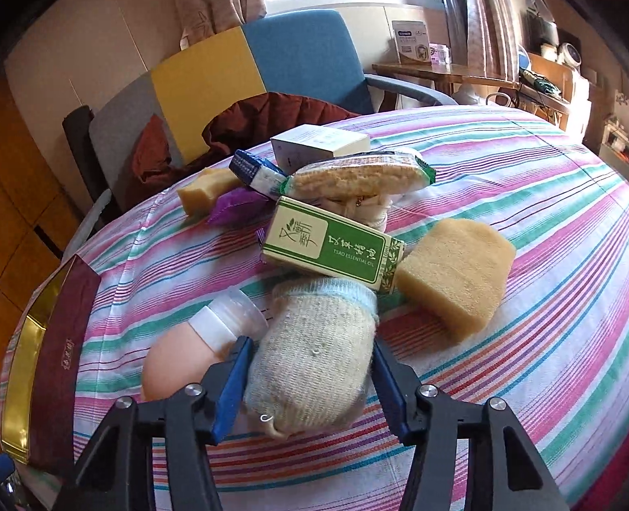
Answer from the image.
(1) I'd like the distance from the camera to the cracker packet located at (352, 176). I need it in inches.
Solution: That's 6.1 in.
(2) which is deeper the blue-white packet located at (254, 169) or the yellow sponge located at (457, 272)
Solution: The blue-white packet is further.
(3) need distance the cracker packet located at (352, 176) to the green essential-oil box located at (332, 245)
I need it in inches.
Solution: The distance is about 2.5 in.
(4) Give me the range from the camera to the squeeze bottle located at (175, 369). I need it in inches.
Solution: It's 4.0 in away.
(5) At what distance from the camera does the white carton located at (320, 145) appear, in inches?
Solution: The camera is 8.1 in from the white carton located at (320, 145).
(6) nearer the camera? the purple wrapper located at (235, 208) or the green essential-oil box located at (332, 245)
Solution: That's the green essential-oil box.
